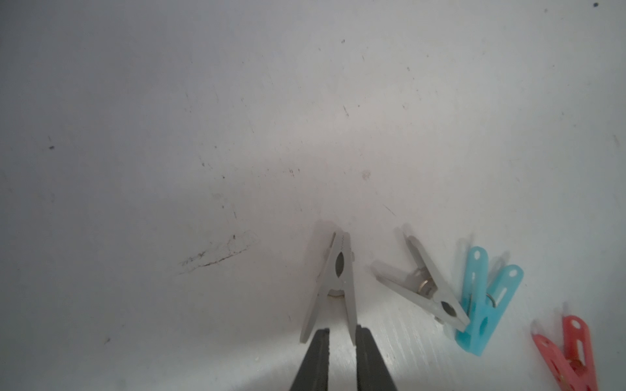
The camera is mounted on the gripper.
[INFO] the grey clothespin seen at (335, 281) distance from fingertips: 3.1 cm
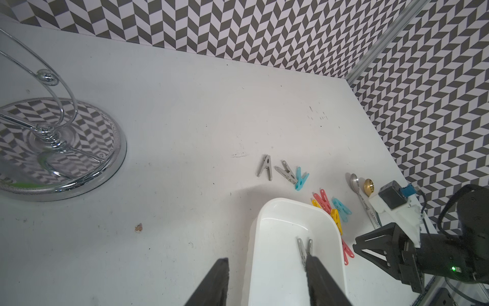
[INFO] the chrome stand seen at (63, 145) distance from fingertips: 32.1 cm
